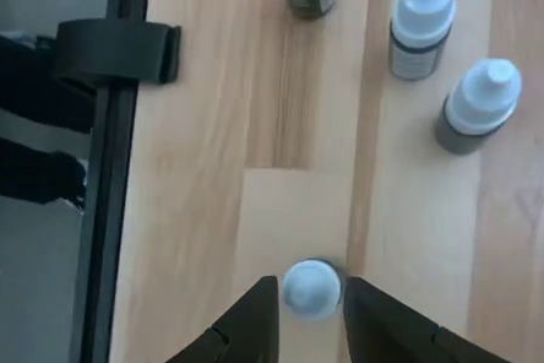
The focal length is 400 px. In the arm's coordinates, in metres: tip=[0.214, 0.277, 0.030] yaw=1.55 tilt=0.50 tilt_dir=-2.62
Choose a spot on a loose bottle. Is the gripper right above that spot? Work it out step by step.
Loose bottle: pixel (311, 288)
Spot straight below the gripper: (323, 283)
Gap right in the picture ≈ -0.004 m
Gap up in the picture ≈ -0.002 m
Picture right, in the arm's axes = (cos(yaw), sin(yaw)) = (cos(1.55), sin(1.55)) = (0.021, 1.000)
Picture up, in the arm's axes = (-sin(yaw), cos(yaw)) = (-1.000, 0.021)
Move = gap right · picture right + gap up · picture up = -0.004 · (0.021, 1.000) + (-0.002) · (-1.000, 0.021) = (0.002, -0.004) m
New position = tip + move = (0.214, 0.277) + (0.002, -0.004) = (0.216, 0.273) m
Length of the move = √(0.002² + (-0.004)²) = 0.004 m
Lined up (within 0.02 m)? 0.004 < 0.02, so yes
